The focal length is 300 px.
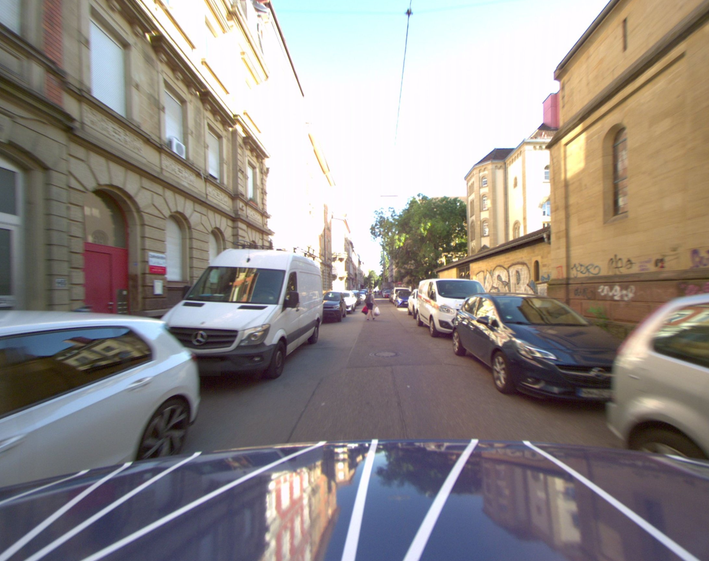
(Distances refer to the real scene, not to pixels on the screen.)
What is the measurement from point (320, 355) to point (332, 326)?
6310 mm

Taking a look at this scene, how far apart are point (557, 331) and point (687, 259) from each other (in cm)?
407

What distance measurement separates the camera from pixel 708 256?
503cm

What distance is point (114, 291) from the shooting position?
739cm

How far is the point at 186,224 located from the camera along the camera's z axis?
9574 millimetres

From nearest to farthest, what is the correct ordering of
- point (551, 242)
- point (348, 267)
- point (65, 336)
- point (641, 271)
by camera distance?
point (65, 336), point (641, 271), point (551, 242), point (348, 267)

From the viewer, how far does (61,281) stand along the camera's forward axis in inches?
230

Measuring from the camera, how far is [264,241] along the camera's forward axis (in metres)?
15.2

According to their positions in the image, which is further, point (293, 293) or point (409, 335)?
point (409, 335)

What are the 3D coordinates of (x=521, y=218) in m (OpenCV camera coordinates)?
(15.89, -5.84, 27.06)

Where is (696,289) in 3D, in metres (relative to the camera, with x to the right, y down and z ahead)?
(6.45, 0.17, 5.08)

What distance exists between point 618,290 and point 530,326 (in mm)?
3675

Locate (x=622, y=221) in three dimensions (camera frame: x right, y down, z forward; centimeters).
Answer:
(683, -148, 706)

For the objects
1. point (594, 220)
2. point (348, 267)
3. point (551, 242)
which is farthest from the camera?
point (348, 267)

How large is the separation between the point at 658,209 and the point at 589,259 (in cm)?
232

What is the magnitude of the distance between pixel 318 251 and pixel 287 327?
24.7m

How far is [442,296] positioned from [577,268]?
168 inches

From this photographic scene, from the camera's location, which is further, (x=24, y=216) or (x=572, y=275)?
(x=572, y=275)

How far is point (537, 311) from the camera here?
4.99 m

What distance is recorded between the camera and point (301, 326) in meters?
7.17

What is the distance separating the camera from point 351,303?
20.2 metres

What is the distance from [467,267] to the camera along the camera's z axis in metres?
21.3

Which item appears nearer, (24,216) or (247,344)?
(247,344)
